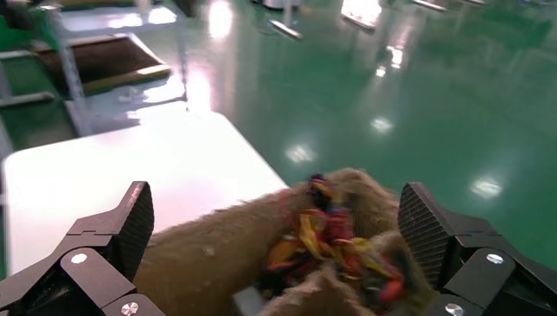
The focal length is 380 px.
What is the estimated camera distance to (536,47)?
415.3 centimetres

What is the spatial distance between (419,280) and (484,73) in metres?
3.483

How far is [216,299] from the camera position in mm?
484

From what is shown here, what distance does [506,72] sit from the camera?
3460 mm

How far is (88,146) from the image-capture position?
94.0 centimetres

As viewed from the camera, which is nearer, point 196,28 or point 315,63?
point 315,63

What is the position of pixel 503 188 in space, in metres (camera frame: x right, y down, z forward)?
(1.218, 0.167, 2.126)

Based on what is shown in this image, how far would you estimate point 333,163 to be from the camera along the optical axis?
222.0cm

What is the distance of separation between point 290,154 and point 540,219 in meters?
1.315

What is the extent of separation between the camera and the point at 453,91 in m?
3.044

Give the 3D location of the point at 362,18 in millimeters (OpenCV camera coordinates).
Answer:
(936, -1561, 4353)

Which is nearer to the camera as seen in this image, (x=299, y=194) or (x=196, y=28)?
(x=299, y=194)

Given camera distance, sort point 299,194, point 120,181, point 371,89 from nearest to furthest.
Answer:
point 299,194, point 120,181, point 371,89

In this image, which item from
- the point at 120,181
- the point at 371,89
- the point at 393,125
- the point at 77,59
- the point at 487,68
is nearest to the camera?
the point at 120,181

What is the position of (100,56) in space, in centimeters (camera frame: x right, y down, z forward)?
(-91.8, -52.2, 189.2)

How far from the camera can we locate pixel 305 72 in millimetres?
3169

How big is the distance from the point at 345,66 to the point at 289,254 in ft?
9.890

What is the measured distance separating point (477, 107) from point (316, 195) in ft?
9.136

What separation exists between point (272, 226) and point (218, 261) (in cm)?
7.8

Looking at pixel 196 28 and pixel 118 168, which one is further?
pixel 196 28

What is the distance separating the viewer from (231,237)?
1.444 feet

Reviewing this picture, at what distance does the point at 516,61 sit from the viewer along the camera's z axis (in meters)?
3.698

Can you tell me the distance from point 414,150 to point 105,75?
179.4 cm
